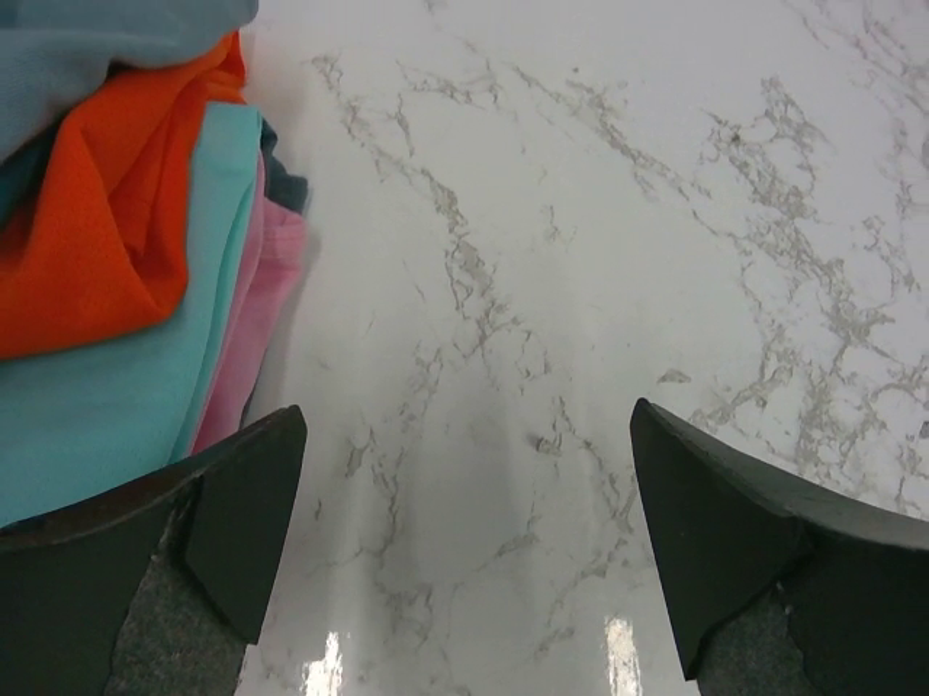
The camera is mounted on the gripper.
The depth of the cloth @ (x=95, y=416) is 0.131 m.
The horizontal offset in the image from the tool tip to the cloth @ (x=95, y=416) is 0.086 m to the left.
